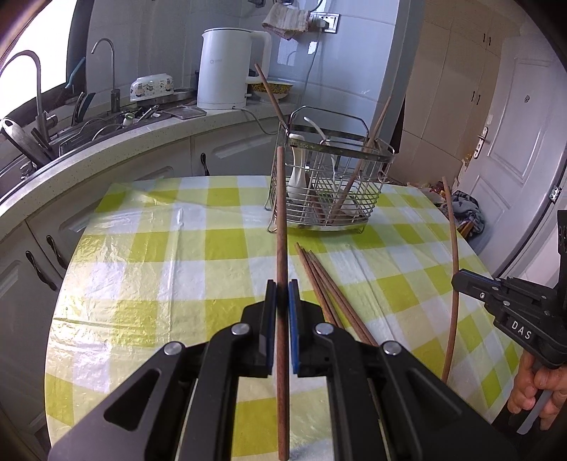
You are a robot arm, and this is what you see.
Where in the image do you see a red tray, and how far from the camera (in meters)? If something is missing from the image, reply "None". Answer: None
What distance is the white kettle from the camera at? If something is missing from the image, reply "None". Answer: 0.449 meters
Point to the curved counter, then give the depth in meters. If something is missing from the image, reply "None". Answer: (106,145), 0.295 meters
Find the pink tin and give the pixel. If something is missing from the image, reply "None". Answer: None
